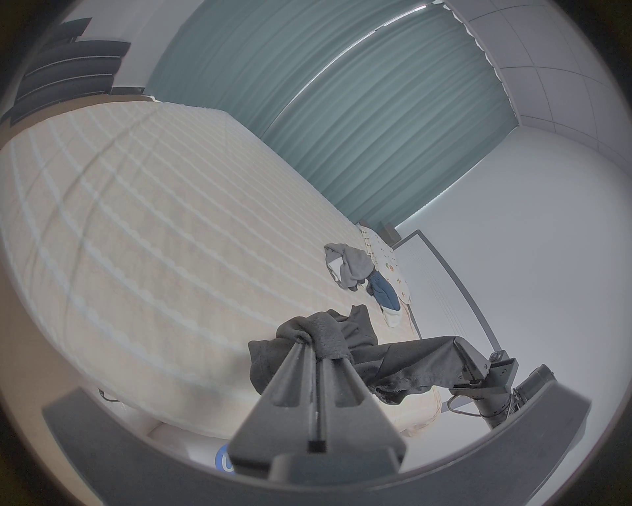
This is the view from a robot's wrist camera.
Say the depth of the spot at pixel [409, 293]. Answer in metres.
About 1.225 metres from the camera.
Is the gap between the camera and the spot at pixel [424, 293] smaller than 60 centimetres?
no
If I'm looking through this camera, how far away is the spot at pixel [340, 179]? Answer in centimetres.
The camera is 160.6 centimetres from the spot at pixel [340, 179].
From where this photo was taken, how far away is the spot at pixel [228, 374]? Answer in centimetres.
It's 21.9 centimetres away.
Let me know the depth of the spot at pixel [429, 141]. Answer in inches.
The spot at pixel [429, 141] sits about 51.1 inches away.
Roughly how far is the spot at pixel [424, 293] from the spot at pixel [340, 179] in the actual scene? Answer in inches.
Approximately 50.3 inches.
